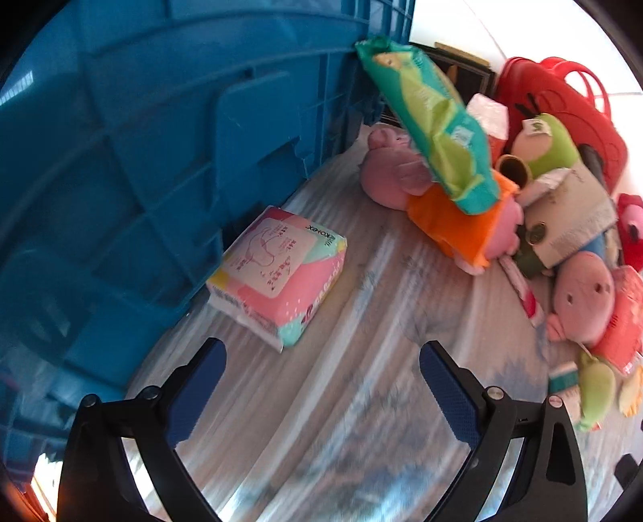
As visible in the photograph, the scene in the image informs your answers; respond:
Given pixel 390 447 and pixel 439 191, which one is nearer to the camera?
pixel 390 447

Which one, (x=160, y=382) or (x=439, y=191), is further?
(x=439, y=191)

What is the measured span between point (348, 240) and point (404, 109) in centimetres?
13.1

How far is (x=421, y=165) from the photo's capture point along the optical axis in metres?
0.199

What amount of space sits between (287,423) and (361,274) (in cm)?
13.0

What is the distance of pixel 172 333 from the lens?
0.168 meters

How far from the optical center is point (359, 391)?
152 millimetres

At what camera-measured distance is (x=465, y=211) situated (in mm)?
131

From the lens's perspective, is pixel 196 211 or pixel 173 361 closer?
pixel 196 211

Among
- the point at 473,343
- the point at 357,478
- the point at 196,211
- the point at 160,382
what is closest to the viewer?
the point at 196,211

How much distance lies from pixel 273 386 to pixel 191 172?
13.7 cm

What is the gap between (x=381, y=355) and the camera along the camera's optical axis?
0.167 metres

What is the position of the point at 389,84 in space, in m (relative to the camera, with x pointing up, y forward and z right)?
(0.110, 0.110, 0.041)

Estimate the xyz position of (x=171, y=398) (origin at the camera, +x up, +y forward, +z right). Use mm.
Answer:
(-41, 62, -49)

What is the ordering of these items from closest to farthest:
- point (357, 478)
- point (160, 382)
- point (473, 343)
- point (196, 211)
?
point (196, 211) < point (357, 478) < point (160, 382) < point (473, 343)

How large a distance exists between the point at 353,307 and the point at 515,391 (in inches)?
6.56

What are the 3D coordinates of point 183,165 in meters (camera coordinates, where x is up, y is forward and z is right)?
(0.038, 0.073, -0.050)

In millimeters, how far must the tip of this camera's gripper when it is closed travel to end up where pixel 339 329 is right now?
49

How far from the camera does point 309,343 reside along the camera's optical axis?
0.170 m

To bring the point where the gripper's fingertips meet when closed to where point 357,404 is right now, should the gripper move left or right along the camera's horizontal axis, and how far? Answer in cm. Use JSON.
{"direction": "right", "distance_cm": 2.5}

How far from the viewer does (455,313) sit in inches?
7.35

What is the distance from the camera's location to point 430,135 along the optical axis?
0.114m

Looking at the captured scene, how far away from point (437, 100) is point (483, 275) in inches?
6.88

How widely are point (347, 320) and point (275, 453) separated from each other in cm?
11.0

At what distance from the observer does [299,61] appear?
0.289 ft

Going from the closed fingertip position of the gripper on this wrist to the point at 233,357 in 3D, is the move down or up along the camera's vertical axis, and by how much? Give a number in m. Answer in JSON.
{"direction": "down", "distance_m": 0.026}

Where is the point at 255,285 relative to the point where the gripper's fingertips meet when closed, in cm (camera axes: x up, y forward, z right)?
(2.6, 1.9, -4.0)
